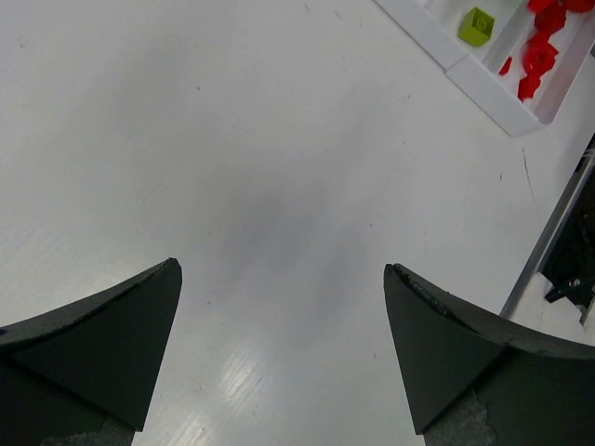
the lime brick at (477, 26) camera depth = 43 centimeters.
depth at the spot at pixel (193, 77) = 35 centimeters.
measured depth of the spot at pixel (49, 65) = 32 centimeters.
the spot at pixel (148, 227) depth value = 33 centimeters.
